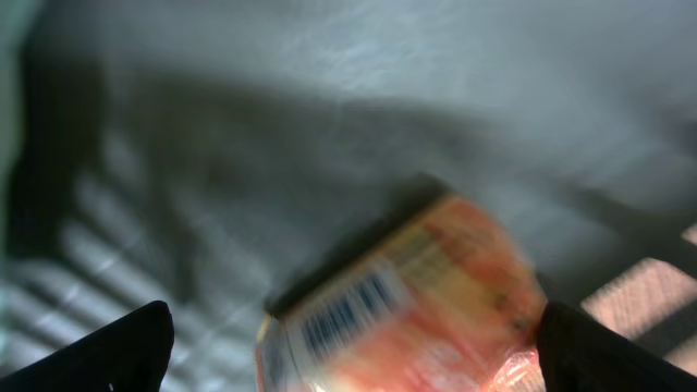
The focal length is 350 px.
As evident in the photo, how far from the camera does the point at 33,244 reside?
3.63 inches

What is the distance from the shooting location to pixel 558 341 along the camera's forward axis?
0.265ft

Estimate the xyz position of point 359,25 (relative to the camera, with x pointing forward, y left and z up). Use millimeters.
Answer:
(86, -2, 42)

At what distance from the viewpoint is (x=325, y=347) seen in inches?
3.58

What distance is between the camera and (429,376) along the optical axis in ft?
0.269

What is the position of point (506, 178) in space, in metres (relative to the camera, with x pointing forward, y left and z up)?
(0.110, -0.049, 0.006)

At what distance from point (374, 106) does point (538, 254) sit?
3.09 inches

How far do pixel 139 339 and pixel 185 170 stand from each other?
4.2 centimetres

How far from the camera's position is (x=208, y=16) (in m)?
0.079

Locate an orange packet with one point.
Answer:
(424, 294)

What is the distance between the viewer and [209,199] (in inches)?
3.79

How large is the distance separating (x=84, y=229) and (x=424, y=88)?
0.098m

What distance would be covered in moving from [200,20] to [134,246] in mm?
62

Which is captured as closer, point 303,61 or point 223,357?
point 303,61

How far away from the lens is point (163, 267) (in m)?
0.101

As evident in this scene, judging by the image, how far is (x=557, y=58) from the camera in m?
0.098

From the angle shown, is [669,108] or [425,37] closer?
[425,37]
